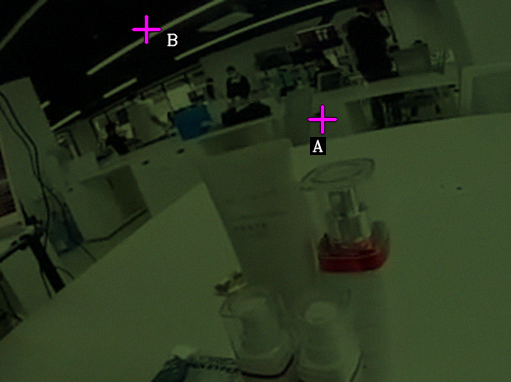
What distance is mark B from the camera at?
4.55 metres
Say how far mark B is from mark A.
3.44 metres
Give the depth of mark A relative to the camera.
2.31 metres
